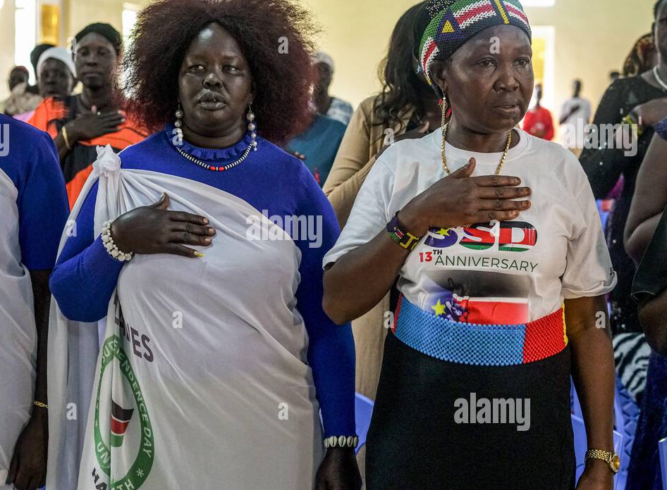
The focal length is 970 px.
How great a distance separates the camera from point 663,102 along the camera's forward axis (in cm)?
380

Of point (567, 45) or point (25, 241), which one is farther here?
point (567, 45)

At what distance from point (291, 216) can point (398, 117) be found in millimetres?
859

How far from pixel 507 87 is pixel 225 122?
674 millimetres

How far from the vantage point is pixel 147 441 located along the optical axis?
2211 mm

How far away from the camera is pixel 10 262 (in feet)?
7.72

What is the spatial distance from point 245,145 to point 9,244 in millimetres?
634

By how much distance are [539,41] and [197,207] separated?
1694 cm

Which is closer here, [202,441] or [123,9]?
[202,441]

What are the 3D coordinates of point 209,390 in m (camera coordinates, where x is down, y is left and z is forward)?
(0.33, 0.28, 2.19)

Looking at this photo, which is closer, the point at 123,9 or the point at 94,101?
the point at 94,101

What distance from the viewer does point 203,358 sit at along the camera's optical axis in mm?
2185

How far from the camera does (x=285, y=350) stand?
2.23 m

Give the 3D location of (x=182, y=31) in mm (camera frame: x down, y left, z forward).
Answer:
(-518, 365, 2340)

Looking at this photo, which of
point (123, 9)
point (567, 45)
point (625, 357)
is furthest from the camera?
point (567, 45)

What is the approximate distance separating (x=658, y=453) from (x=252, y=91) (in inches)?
67.4

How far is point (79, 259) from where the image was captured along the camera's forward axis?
2194mm

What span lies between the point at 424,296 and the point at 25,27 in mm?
11831

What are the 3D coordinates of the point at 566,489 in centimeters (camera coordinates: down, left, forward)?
(51, -48, 202)

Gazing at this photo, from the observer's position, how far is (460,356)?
1952 mm

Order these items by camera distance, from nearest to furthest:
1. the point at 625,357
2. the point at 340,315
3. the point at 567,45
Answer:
the point at 340,315 → the point at 625,357 → the point at 567,45

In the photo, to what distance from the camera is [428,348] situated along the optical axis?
1981 millimetres

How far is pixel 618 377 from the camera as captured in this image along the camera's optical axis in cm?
384
